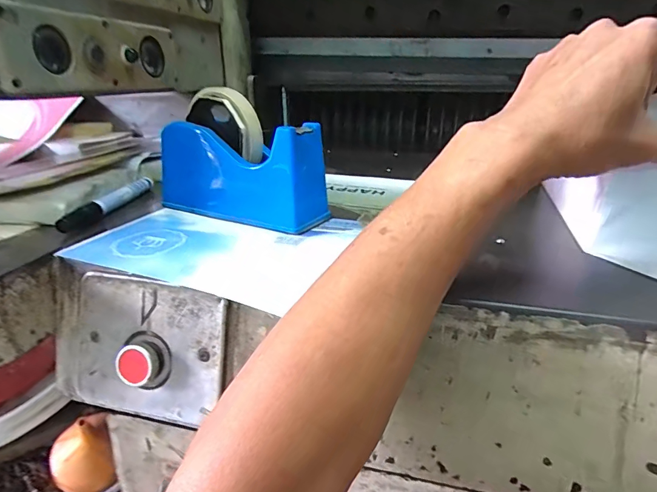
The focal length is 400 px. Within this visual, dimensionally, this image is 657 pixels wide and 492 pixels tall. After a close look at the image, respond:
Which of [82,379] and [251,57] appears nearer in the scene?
[82,379]

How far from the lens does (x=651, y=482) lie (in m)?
0.22

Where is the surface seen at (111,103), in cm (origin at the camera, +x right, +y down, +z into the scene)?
(-35.1, -23.1, 64.9)

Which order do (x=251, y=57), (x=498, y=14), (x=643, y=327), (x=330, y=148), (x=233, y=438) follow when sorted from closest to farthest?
(x=233, y=438) < (x=643, y=327) < (x=498, y=14) < (x=251, y=57) < (x=330, y=148)

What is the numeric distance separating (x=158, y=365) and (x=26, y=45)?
0.28 m

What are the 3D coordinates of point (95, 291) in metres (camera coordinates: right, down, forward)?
(-0.169, 0.033, 0.291)

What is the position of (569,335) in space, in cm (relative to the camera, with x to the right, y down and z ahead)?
(13.7, 5.1, 22.7)

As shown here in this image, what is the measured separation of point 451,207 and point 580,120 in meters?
0.09

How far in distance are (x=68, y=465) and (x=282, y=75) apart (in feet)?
2.47

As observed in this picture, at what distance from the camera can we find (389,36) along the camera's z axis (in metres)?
0.67

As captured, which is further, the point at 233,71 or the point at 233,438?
the point at 233,71

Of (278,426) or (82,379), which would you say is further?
(82,379)

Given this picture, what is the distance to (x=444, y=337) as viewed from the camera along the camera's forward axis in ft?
0.79

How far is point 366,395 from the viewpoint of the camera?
0.18m

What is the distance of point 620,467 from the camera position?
0.735ft

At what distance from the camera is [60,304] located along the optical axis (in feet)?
0.99

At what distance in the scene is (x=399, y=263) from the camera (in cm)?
19.5

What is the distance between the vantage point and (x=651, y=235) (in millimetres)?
282

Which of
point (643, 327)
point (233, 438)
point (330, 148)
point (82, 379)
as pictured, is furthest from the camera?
point (330, 148)

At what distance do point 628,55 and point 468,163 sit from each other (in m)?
0.10

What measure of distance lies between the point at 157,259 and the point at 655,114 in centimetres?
34.5

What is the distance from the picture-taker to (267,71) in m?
0.73
